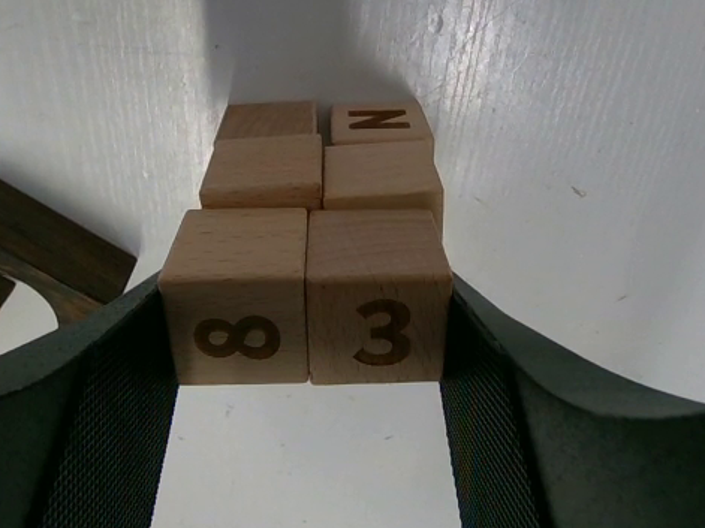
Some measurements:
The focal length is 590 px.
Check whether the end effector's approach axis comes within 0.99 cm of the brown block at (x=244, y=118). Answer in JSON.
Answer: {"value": false}
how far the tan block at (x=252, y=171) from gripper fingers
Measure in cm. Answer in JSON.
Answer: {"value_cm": 3.0}
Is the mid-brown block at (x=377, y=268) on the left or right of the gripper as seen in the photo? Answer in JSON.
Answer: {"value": "right"}
